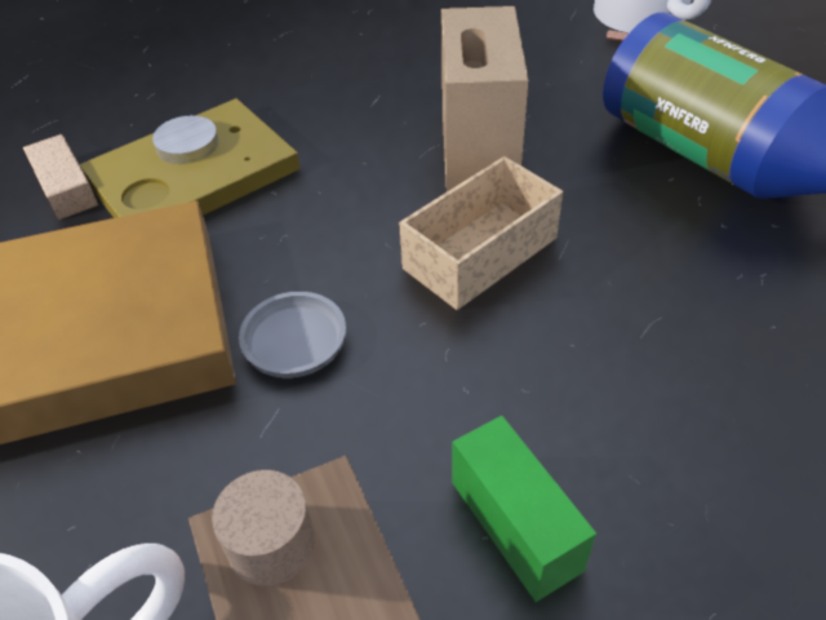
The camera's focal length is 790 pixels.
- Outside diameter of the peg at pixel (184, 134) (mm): 39mm
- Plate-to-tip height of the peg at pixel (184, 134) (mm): 9mm
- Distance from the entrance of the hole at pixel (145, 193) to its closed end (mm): 3mm
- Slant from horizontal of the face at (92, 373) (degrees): 1 degree
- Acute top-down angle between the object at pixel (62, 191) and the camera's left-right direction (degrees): 58 degrees
